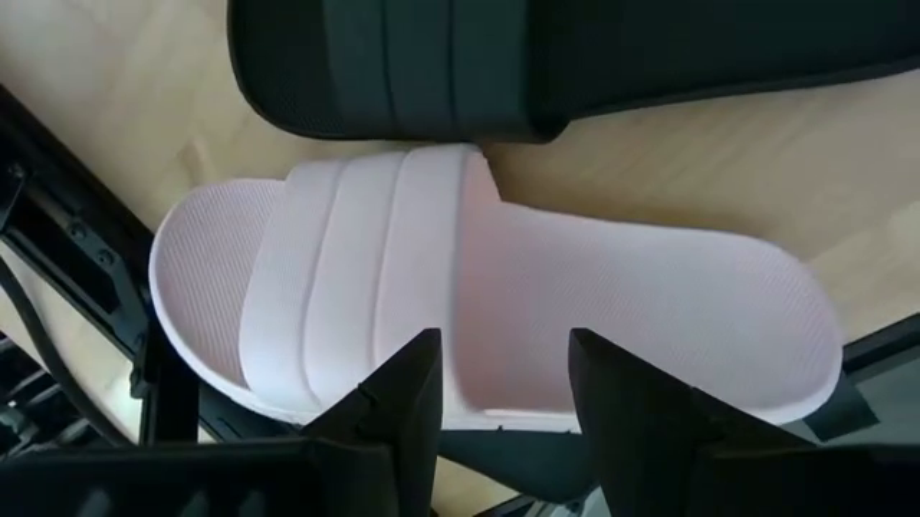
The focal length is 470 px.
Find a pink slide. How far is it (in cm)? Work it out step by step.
Pixel: (321, 263)
Edge pixels: (151, 282), (822, 293)
Span in the image = √((822 − 151)² + (293 − 282)²) = 671 px
True span ≈ 23.1 cm
Distance from the camera = focal length × true span / span in the image = 470 × 23.1 / 671 = 16.2 cm
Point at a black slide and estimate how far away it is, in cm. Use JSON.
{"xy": [442, 71], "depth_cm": 14.2}
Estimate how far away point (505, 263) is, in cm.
15.4
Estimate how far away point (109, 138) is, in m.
0.25
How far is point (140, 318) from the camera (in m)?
0.24
